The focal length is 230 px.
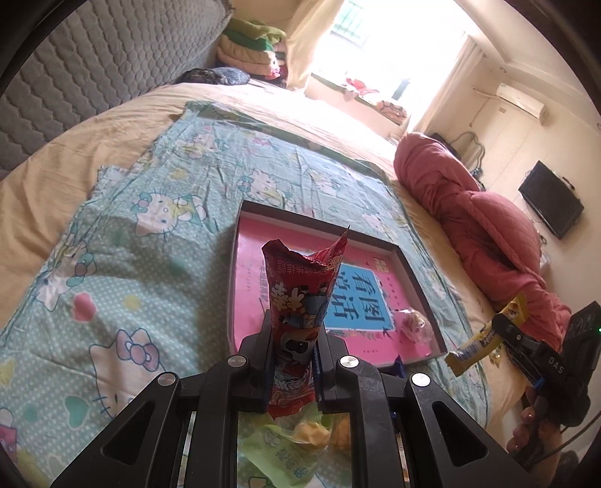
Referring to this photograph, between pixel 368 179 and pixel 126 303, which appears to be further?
pixel 368 179

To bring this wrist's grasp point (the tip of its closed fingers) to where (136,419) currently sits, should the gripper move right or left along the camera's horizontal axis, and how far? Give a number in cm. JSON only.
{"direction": "left", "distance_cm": 4.9}

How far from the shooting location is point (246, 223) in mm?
318

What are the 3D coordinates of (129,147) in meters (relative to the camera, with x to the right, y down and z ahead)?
(-0.303, -0.200, 0.305)

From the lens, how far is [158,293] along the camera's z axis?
0.202m

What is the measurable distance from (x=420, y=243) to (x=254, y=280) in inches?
19.49

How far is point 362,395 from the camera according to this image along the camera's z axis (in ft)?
0.201

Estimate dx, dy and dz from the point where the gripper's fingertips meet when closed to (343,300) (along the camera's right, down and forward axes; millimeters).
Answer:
(63, 22, 170)

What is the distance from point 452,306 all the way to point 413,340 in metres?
0.237

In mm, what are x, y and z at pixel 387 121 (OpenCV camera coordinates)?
(1209, -1805, 2511)

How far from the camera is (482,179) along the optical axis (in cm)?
208.9

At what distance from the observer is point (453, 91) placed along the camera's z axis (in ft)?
6.413

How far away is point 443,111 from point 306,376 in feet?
11.688

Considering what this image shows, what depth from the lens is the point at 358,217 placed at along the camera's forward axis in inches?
19.34

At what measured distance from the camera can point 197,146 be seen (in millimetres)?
404

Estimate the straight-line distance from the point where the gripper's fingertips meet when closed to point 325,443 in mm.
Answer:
128

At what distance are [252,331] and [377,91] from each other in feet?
11.985

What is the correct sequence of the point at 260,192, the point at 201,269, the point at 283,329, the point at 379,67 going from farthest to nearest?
the point at 379,67
the point at 260,192
the point at 201,269
the point at 283,329

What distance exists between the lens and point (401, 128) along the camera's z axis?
8.397 ft

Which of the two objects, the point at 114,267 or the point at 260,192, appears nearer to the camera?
the point at 114,267

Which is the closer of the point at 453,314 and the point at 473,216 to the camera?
the point at 453,314

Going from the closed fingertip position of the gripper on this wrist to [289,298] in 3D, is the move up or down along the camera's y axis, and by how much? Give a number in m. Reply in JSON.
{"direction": "up", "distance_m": 0.020}

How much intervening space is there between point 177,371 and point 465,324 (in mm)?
544

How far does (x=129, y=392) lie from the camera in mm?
118

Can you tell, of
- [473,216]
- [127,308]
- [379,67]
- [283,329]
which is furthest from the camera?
[379,67]

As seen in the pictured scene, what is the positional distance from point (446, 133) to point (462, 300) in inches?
128.65

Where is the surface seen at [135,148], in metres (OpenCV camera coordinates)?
(-0.292, -0.199, 0.312)
